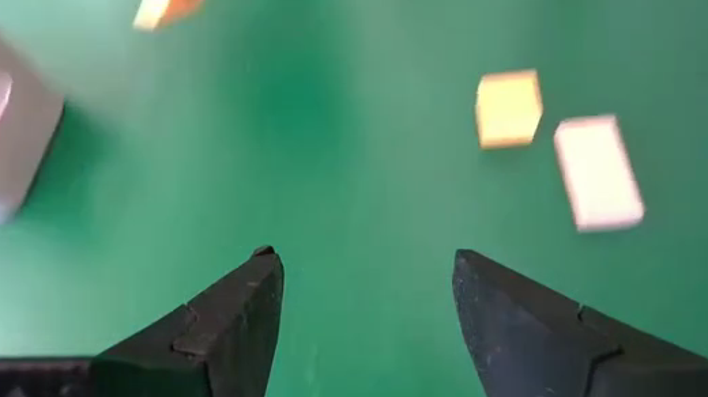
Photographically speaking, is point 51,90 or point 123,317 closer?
point 123,317

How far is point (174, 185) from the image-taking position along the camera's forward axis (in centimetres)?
31.4

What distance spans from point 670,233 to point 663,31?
140 mm

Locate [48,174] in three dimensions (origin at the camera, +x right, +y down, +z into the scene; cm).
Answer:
(-24.7, -1.9, 34.0)

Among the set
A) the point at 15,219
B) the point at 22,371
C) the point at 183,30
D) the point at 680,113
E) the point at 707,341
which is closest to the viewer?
the point at 22,371

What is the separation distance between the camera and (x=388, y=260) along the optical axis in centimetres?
26.5

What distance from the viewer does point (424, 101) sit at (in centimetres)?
30.4

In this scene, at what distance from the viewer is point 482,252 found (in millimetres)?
257

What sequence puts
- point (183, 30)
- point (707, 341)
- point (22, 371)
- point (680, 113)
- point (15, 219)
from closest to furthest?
point (22, 371) < point (707, 341) < point (680, 113) < point (15, 219) < point (183, 30)

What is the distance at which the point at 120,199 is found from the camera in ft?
1.043

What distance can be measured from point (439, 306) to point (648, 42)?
8.65 inches

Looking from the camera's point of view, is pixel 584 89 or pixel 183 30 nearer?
pixel 584 89

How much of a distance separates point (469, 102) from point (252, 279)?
0.247 meters

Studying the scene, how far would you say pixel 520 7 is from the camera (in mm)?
321

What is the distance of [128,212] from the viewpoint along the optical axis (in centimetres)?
31.2

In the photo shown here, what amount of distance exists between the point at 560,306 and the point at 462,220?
193mm

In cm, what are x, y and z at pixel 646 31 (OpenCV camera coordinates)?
(19.1, -11.0, 29.5)

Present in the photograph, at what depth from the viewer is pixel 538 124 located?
28.2 cm

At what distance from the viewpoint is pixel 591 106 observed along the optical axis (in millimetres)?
281

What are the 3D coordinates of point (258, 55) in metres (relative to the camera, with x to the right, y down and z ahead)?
(-0.078, -0.116, 0.349)

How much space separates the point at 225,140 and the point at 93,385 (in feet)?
0.992

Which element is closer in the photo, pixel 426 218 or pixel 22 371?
pixel 22 371

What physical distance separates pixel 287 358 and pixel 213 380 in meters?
0.204
